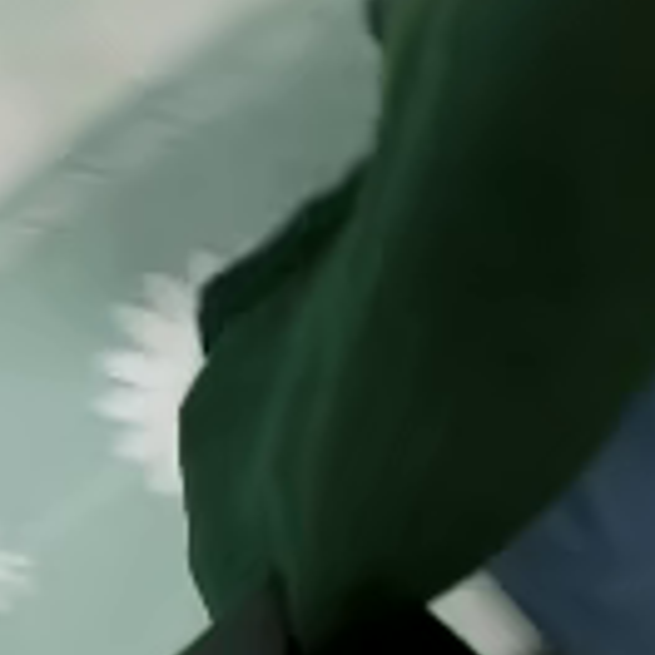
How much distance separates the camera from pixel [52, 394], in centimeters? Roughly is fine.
53 centimeters.

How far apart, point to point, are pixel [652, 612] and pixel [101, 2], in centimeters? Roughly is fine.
36 centimeters.

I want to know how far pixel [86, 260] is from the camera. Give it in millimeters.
518 millimeters.

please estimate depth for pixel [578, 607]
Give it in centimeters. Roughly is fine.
50 centimeters.

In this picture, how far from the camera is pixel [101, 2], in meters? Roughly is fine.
0.51 meters.

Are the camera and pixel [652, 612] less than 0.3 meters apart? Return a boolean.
False

